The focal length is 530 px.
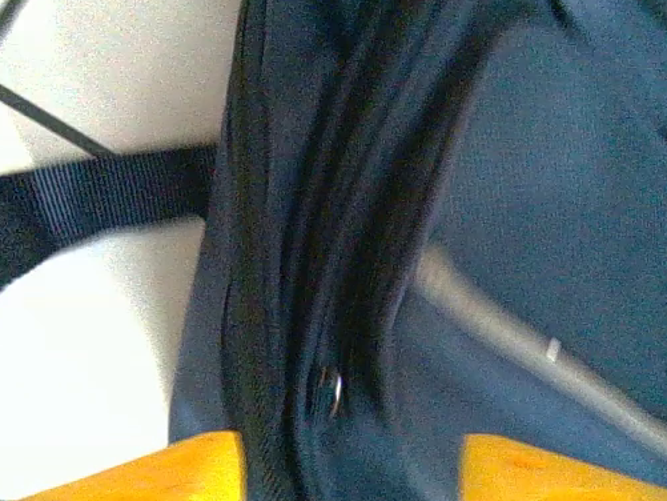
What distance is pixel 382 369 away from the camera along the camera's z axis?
6.23 inches

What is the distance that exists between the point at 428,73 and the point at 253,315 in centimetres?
9.4

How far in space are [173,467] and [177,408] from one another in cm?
9.3

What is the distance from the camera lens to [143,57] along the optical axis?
0.525 feet

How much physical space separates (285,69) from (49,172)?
7.2cm

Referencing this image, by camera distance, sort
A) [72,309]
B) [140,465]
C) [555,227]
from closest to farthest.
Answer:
[140,465] < [72,309] < [555,227]

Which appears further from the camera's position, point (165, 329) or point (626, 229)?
point (626, 229)

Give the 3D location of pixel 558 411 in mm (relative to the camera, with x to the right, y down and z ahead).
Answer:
(80, 57, 183)

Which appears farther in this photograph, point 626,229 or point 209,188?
point 626,229

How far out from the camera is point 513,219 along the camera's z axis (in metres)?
0.182

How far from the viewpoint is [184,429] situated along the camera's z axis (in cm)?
16.0

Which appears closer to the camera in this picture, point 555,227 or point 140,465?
point 140,465

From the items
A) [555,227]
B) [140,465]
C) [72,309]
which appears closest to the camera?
[140,465]

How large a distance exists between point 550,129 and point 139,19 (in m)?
0.138

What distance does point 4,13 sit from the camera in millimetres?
141

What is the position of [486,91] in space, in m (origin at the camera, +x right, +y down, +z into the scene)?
(0.050, -0.051, 0.171)

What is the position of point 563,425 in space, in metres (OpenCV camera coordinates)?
(0.082, 0.063, 0.184)

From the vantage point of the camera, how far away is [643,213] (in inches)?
8.29

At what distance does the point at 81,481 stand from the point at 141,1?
14.0 cm

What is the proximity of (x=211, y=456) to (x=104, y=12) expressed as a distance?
134 millimetres

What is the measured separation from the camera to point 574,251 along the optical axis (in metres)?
0.193

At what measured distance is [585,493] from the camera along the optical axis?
7.0 cm

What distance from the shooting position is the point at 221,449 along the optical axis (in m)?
0.083
